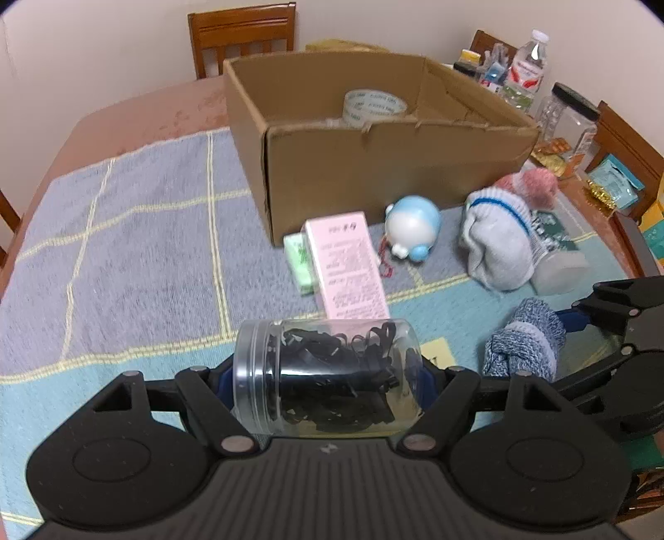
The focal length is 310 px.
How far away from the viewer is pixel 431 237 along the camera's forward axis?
23.3cm

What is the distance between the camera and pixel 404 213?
0.233 meters

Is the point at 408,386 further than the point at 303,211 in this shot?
No

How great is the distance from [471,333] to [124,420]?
228 millimetres

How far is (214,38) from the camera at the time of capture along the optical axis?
781mm

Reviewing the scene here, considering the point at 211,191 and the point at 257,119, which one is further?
the point at 211,191

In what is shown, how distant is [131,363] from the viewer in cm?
18.2

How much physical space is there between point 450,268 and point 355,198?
4.05 inches

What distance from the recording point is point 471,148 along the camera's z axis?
0.739ft

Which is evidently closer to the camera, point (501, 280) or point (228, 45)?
point (501, 280)

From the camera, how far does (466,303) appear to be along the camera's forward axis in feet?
0.772

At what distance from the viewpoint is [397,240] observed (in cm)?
23.7

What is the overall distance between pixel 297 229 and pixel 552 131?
1.500ft

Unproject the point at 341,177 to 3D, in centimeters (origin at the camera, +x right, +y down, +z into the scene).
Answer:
(0.9, -7.2, 21.0)

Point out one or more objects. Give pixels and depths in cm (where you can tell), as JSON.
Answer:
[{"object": "tape roll", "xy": [374, 106]}, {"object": "open cardboard box", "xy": [374, 166], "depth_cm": 21.1}]

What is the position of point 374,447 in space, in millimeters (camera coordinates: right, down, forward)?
(10, 36, 59)

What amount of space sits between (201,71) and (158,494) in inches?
47.29

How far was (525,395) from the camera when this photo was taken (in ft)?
0.246
